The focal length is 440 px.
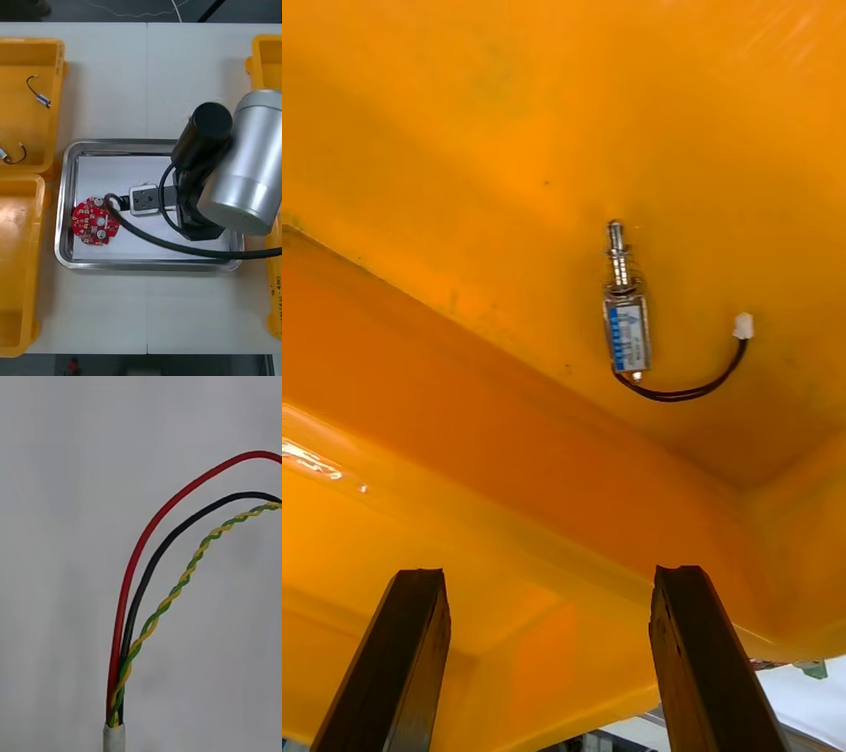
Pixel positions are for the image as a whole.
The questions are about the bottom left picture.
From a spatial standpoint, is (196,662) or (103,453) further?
(196,662)

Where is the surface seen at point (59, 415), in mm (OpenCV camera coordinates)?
(-29, -53, 157)

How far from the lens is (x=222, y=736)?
0.19 metres

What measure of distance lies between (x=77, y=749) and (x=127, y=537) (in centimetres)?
9.6

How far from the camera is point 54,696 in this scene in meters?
0.18

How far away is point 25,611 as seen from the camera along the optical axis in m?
0.17

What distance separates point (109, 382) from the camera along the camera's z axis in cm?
15.7

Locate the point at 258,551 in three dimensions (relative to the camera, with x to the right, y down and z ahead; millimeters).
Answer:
(47, -5, 178)

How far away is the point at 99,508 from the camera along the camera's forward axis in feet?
0.55

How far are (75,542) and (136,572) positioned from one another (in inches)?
1.05

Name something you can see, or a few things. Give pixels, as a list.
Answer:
- cable [181,586]

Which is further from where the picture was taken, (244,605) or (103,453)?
(244,605)

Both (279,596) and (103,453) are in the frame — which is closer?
(103,453)

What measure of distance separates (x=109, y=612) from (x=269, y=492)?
0.253 ft

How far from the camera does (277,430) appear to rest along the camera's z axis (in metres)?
0.17

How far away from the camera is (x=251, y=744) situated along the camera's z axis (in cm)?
19.7

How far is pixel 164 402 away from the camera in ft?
0.53

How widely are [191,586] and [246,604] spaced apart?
0.02 metres
